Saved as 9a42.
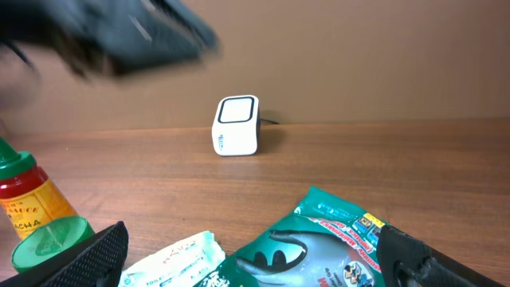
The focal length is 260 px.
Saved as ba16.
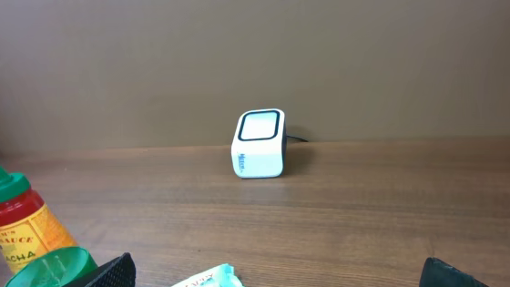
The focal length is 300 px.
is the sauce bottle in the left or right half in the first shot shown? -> left
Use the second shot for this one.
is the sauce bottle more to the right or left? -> left
